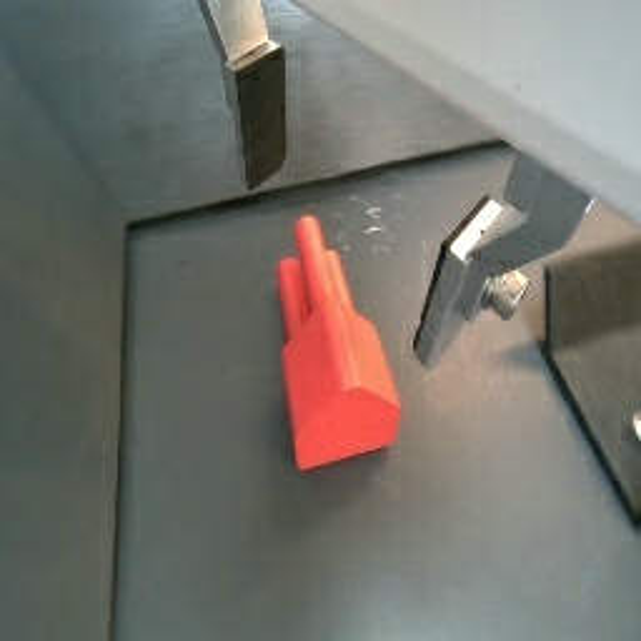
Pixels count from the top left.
The photo places pixel <81, 592> at a depth of 17 centimeters.
The photo places pixel <81, 136> at a depth of 27 centimeters.
The photo places pixel <96, 116> at a depth of 27 centimeters.
The photo places pixel <23, 474> at a depth of 17 centimeters.
